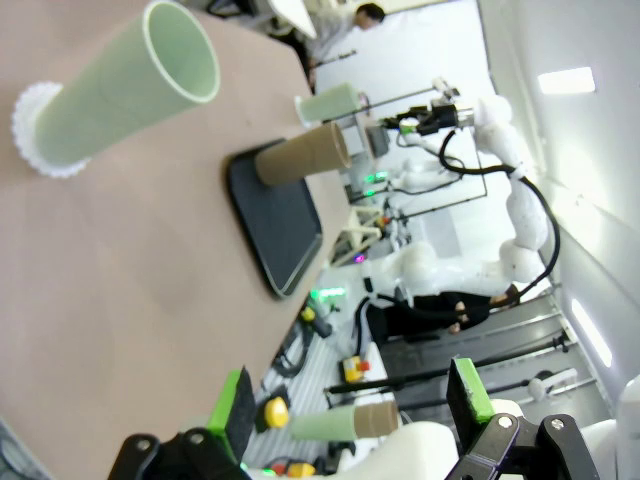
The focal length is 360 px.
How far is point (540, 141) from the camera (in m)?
3.079
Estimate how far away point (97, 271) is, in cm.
29.1
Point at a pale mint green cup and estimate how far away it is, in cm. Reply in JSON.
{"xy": [156, 72], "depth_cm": 19.2}
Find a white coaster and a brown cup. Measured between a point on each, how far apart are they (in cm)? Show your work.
White coaster: pixel (34, 99), depth: about 23.8 cm
Brown cup: pixel (318, 150), depth: about 59.3 cm
Difference in the image plane: about 25.8 cm
Depth difference = 59.3 - 23.8 = 35.5 cm
Total distance = sqrt(difference in the image plane^2 + depth difference^2) = sqrt(25.8^2 + 35.5^2) = 43.9 cm
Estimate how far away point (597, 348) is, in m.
2.807
